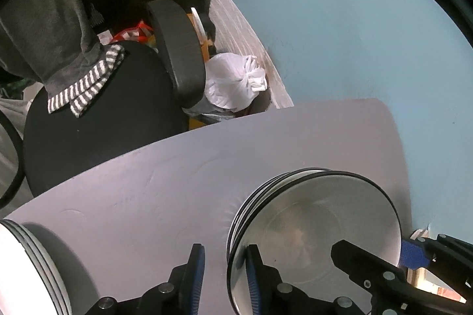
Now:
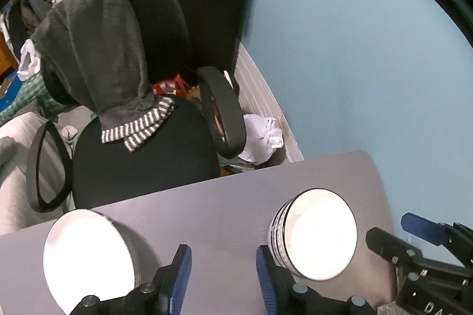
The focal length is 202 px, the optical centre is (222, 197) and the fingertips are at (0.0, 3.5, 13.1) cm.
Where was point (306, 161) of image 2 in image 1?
[298, 108]
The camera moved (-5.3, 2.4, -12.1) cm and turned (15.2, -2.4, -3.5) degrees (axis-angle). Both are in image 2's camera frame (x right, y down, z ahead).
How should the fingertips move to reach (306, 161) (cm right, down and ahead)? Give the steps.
Match in image 1: (298, 108)
Lens distortion: too large to triangulate
Depth ≈ 32.9 cm
Right of the camera ≈ 14.8 cm
Down from the camera ≈ -6.4 cm
From the fingertips = (right, down, depth) − fingertips = (14.8, -6.4, 32.9) − (0.0, 3.5, 13.1) = (14.8, -9.9, 19.8) cm
Is that point where the fingertips would close? no
